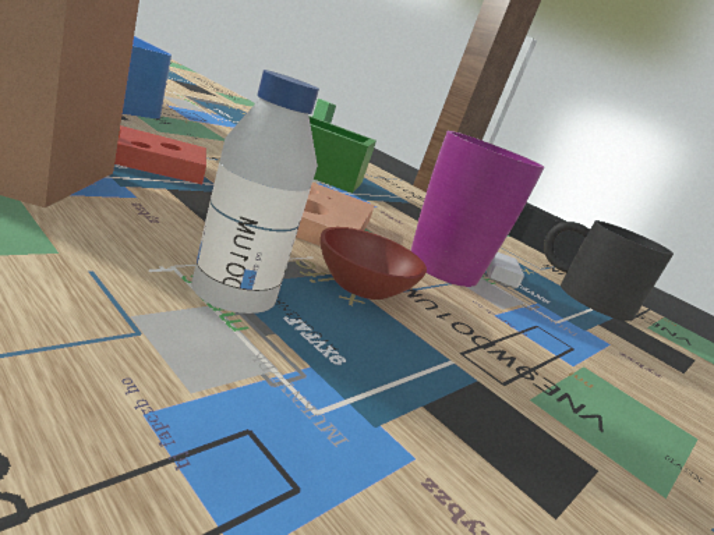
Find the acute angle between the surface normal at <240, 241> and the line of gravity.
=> 90°
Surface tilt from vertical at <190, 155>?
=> 88°
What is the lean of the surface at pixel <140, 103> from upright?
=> 0°
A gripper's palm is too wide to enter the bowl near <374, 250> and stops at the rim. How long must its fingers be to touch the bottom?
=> 2.4cm
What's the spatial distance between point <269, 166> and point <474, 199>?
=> 21.0cm
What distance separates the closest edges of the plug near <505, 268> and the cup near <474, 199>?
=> 1.2cm
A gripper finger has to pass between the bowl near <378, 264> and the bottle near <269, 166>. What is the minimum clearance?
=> 3.9cm
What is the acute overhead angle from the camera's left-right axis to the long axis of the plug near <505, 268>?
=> 81°
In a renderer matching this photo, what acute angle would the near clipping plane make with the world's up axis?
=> 21°
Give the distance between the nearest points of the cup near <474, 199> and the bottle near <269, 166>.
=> 16.3cm
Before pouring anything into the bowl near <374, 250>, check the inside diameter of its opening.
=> 7.6cm
